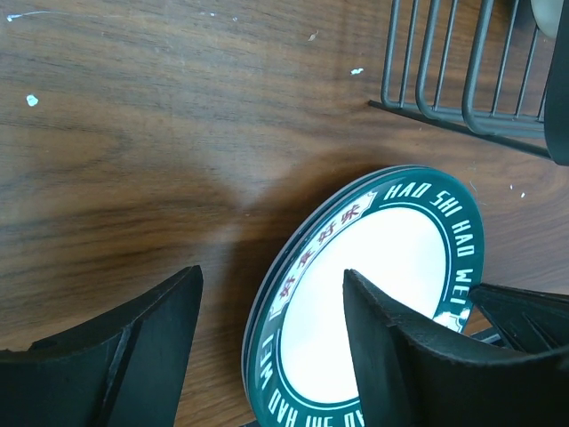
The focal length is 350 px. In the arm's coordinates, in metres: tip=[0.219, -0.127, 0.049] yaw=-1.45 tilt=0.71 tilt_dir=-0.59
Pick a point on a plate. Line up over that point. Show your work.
Plate: pixel (404, 226)
Going straight down, the gripper lands at: (234, 240)
Error right in the image ≈ 0.120 m
Error up in the image ≈ -0.010 m (measured parallel to the ground, though from here the point appears above the landing spot)
Image right, in the arm's axes = (cos(yaw), sin(yaw)) = (cos(-1.45), sin(-1.45)) = (0.121, -0.993)
Image up, in the arm's axes = (-sin(yaw), cos(yaw)) = (0.993, 0.121)
Move = error right × image right + error up × image up = 0.120 × (0.121, -0.993) + (-0.010) × (0.993, 0.121) = (0.005, -0.120) m
Target = tip + move = (0.219, -0.127) + (0.005, -0.120) = (0.224, -0.247) m
Distance to move = √(0.005² + (-0.120)²) = 0.120 m
Already lined up (within 0.02 m)? 0.120 ≥ 0.02, so no
